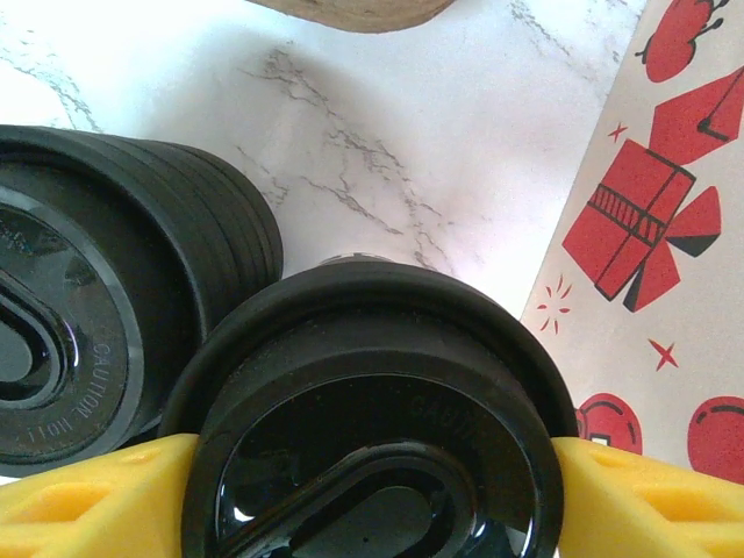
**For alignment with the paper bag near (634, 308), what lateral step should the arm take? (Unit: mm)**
81 millimetres right

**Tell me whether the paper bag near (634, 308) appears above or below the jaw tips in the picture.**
above

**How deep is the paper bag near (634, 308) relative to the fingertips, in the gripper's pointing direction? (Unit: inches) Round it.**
2 inches

